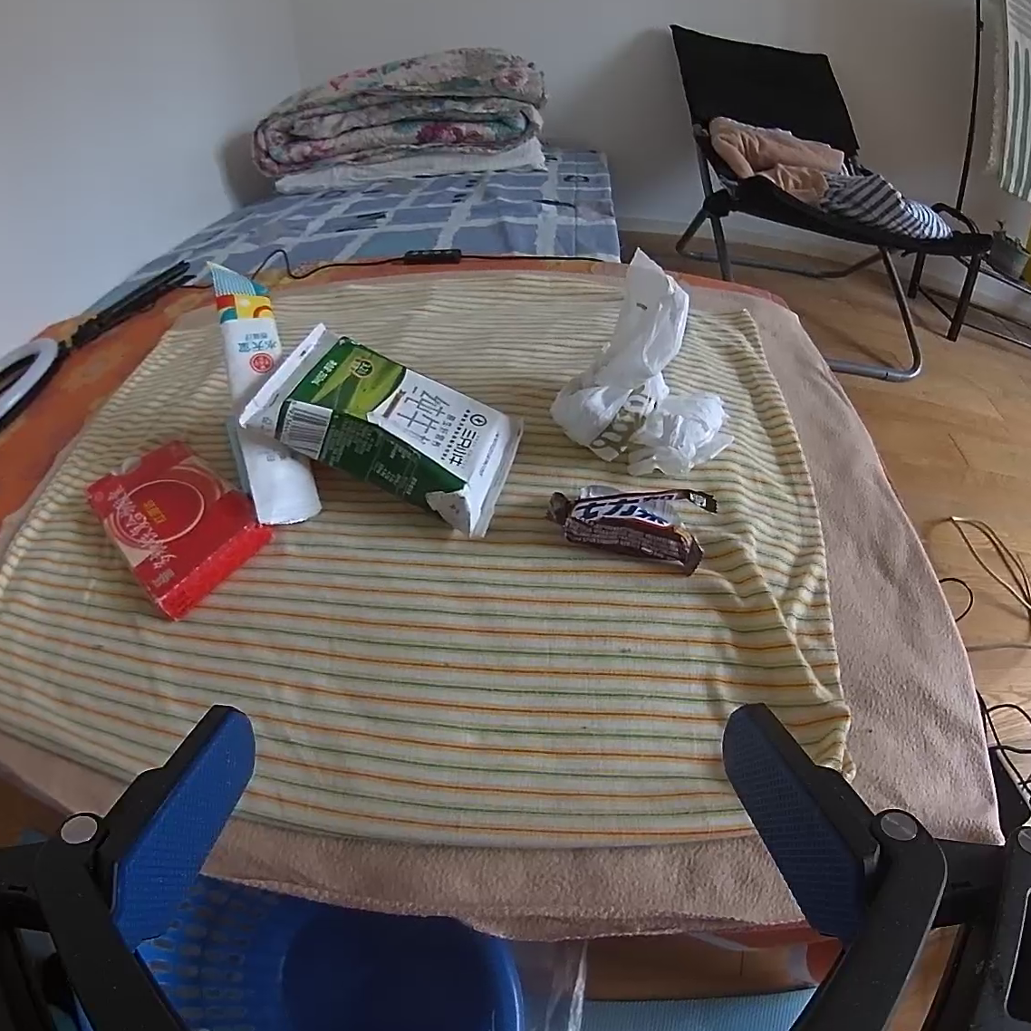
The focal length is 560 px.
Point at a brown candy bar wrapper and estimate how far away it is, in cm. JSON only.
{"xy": [629, 525], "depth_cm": 26.4}
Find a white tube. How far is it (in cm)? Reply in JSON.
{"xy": [254, 350], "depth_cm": 29.9}
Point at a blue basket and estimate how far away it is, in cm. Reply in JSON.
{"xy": [339, 1006], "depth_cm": 35.3}
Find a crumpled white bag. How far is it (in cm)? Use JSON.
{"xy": [638, 399], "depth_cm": 29.8}
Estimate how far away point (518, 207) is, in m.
0.810
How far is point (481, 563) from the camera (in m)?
0.277
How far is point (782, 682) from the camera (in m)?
0.221
